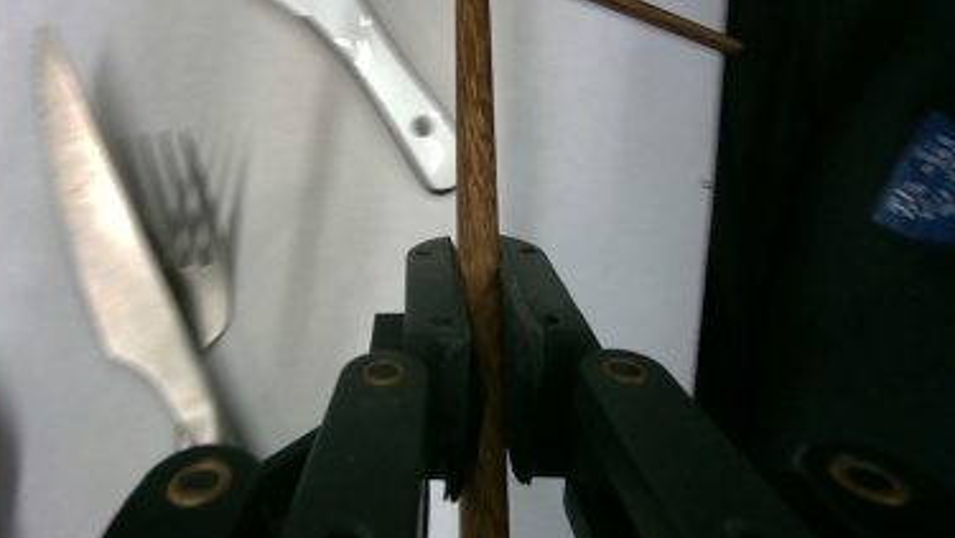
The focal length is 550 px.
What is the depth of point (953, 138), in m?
0.193
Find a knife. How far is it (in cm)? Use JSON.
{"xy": [138, 319], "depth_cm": 15.3}
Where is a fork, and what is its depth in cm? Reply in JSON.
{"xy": [189, 225], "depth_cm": 16.9}
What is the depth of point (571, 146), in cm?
17.5
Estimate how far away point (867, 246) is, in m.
0.185
